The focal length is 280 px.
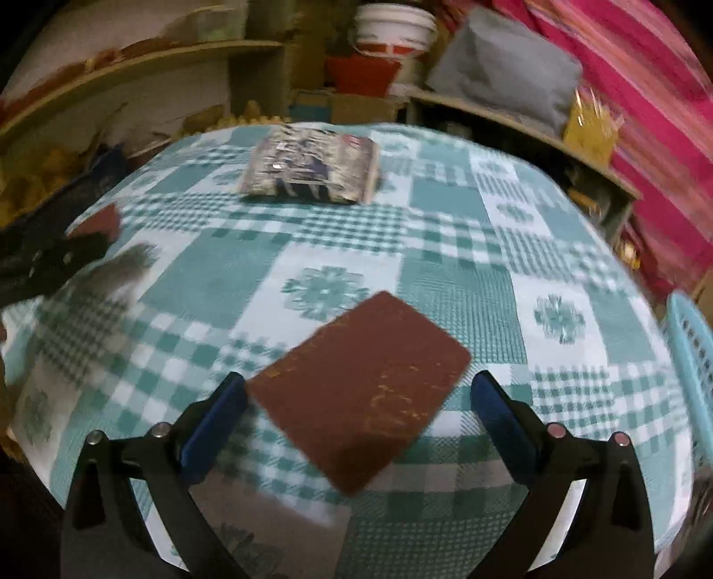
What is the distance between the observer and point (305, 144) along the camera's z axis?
22.6cm

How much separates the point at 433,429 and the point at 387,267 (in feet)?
0.340

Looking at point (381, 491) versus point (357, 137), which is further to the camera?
point (357, 137)

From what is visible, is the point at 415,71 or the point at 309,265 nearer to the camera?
the point at 309,265

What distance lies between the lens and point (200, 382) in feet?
0.363

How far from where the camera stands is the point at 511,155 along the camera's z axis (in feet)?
2.659

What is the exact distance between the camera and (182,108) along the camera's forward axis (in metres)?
0.571

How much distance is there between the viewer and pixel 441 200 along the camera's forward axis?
0.825ft

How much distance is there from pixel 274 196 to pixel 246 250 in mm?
82

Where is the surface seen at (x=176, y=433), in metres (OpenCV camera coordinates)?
(-0.055, 0.042, 0.061)

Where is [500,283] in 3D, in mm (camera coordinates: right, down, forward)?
(99, -6, 172)

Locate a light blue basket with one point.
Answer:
[690, 356]

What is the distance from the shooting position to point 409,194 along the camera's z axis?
25.3 cm

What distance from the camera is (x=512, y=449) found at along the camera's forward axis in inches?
2.67

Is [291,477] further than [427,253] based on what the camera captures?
No

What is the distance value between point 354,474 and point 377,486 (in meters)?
0.014

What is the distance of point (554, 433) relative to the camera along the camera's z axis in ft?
0.196

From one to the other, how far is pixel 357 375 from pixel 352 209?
0.156 meters
